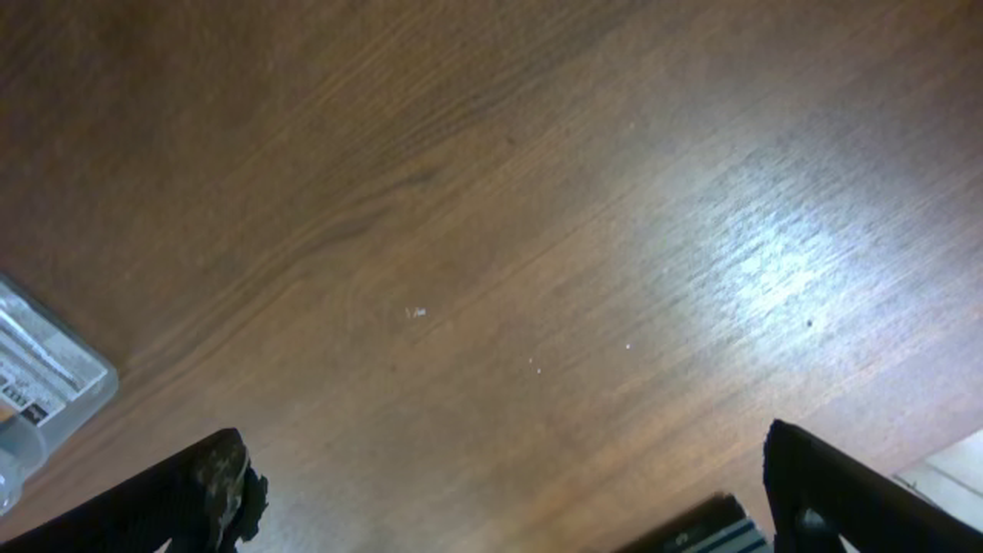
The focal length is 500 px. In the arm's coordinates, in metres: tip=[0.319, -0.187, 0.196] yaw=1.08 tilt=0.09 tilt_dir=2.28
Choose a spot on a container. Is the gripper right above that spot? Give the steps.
Container: pixel (59, 383)
Where the gripper would land: (476, 216)
Gap right in the picture: about -0.236 m
Gap up in the picture: about -0.087 m
Picture right, in the arm's axes = (cos(yaw), sin(yaw)) = (cos(1.08), sin(1.08)) = (0.471, 0.882)
Picture up, in the arm's axes = (-sin(yaw), cos(yaw)) = (-0.882, 0.471)
Move = gap right * picture right + gap up * picture up = -0.236 * (0.471, 0.882) + (-0.087) * (-0.882, 0.471) = (-0.034, -0.249) m
Target = tip + move = (0.319, -0.187) + (-0.034, -0.249) = (0.285, -0.436) m
Length of the move = sqrt((-0.034)^2 + (-0.249)^2) = 0.251 m
Lined up (within 0.02 m)? 0.251 >= 0.02, so no
